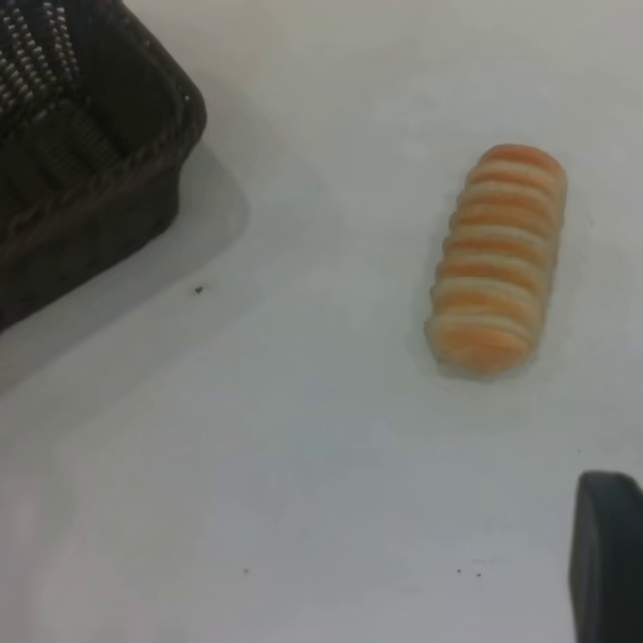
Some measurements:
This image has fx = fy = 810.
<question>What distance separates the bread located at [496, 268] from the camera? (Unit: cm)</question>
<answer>44.1cm</answer>
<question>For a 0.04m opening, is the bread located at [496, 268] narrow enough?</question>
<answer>no</answer>
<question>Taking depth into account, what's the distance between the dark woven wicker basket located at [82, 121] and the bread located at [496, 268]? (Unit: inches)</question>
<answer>12.0in</answer>
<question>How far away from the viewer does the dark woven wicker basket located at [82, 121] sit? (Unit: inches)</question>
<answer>21.8in</answer>
